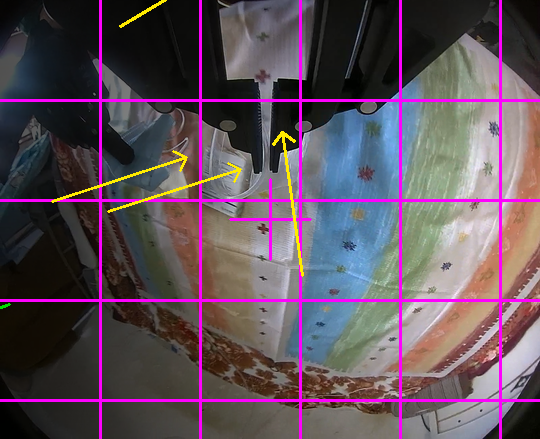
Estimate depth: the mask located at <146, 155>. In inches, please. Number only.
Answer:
6.7
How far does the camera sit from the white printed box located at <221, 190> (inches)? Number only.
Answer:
12.2
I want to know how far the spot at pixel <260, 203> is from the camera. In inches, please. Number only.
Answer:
12.7
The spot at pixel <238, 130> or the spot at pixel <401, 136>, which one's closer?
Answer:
spot at pixel <238, 130>
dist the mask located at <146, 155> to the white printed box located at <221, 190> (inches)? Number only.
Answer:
5.8
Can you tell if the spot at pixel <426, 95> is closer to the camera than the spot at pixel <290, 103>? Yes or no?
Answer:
no
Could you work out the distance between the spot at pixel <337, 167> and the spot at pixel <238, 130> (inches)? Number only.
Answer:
8.1
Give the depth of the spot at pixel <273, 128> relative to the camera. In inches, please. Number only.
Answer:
3.3
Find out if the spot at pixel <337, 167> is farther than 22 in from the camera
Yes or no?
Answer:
no
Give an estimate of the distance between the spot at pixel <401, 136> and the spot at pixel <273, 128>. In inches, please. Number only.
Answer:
8.3
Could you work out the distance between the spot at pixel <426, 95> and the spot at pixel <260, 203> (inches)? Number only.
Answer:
11.3
